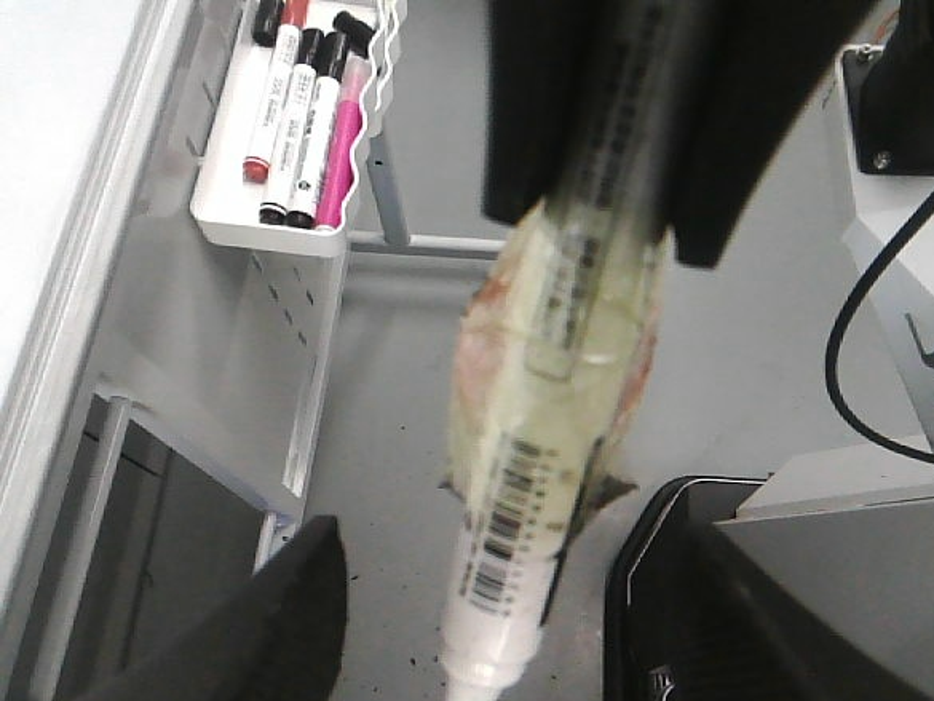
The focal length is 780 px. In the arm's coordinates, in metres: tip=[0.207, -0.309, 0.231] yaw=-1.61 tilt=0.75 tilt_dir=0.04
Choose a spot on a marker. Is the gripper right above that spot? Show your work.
Marker: pixel (527, 542)
Spot straight below the gripper: (509, 575)
Gap right in the picture ≈ 0.003 m
Gap up in the picture ≈ 0.001 m
Picture right, in the arm's axes = (cos(yaw), sin(yaw)) = (cos(-1.61), sin(-1.61)) = (-0.039, -0.999)
Picture up, in the arm's axes = (-sin(yaw), cos(yaw)) = (0.999, -0.039)
Move = gap right × picture right + gap up × picture up = 0.003 × (-0.039, -0.999) + 0.001 × (0.999, -0.039) = (0.001, -0.003) m
New position = tip + move = (0.207, -0.309) + (0.001, -0.003) = (0.208, -0.312) m
Length of the move = √(0.001² + (-0.003)²) = 0.003 m
Lined up (within 0.02 m)? 0.003 < 0.02, so yes
